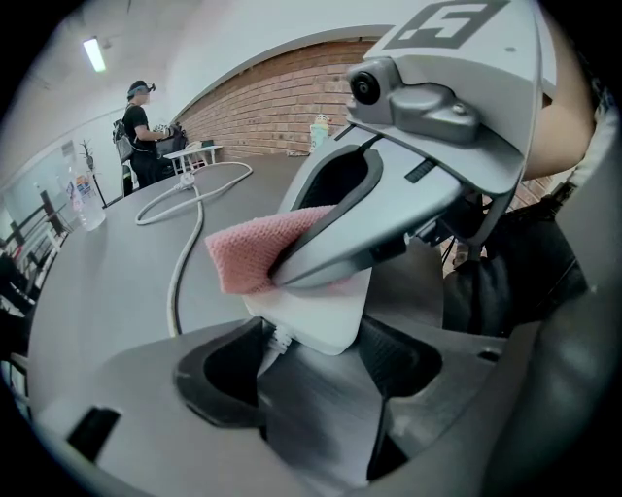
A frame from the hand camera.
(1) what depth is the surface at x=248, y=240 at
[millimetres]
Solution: 77 mm from the camera.
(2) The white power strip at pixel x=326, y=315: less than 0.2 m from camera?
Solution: Yes
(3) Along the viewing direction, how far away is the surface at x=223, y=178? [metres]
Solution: 0.368 m.
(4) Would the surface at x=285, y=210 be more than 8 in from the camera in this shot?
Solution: No
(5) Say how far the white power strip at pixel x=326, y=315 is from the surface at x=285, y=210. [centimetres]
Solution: Around 8.1 cm, point to point.
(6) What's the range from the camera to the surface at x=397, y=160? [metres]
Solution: It's 0.069 m away.
